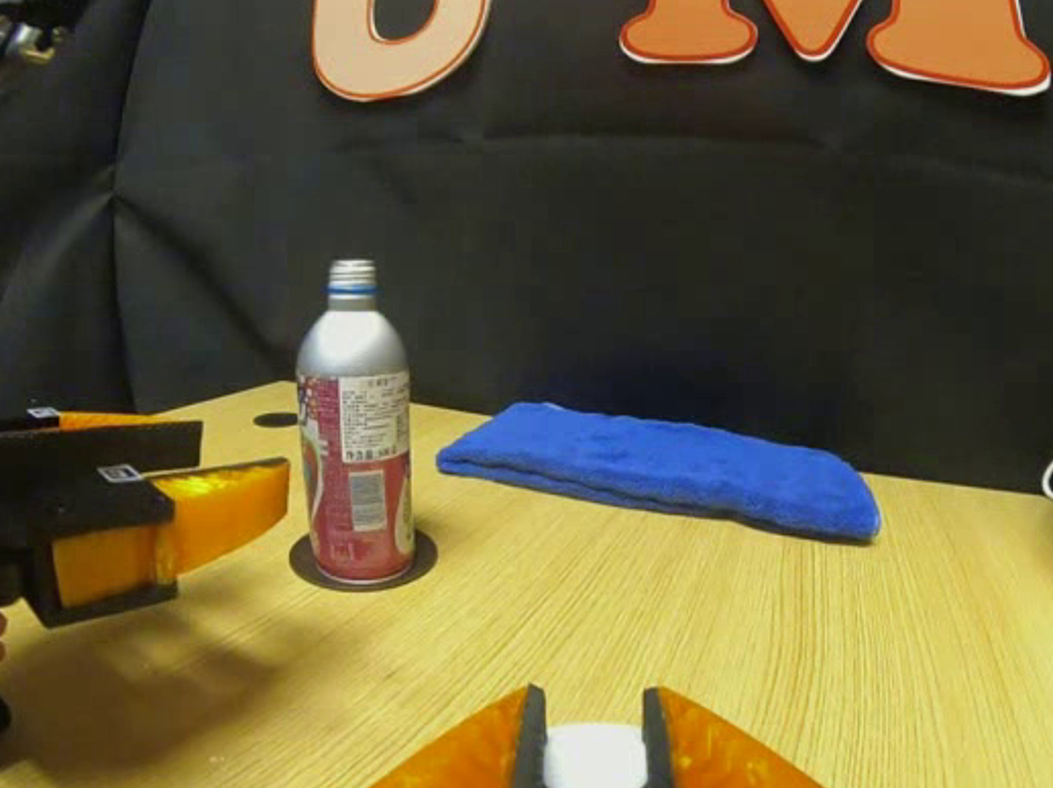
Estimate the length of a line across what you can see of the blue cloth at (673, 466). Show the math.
Actual size ≈ 37.4 cm
Edges: (465, 434), (875, 499)
Apparent size = √((875 - 465)² + (499 - 434)²) = 415 px
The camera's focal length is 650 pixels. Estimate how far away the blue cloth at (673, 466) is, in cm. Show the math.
Distance = focal length · actual size / apparent size = 650 · 37.4 / 415 = 58.6 cm
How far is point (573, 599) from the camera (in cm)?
38.3
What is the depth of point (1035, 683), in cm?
27.2
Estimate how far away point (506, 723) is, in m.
0.128
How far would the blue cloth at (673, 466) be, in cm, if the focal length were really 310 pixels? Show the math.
Distance = focal length · actual size / apparent size = 310 · 37.4 / 415 = 27.9 cm
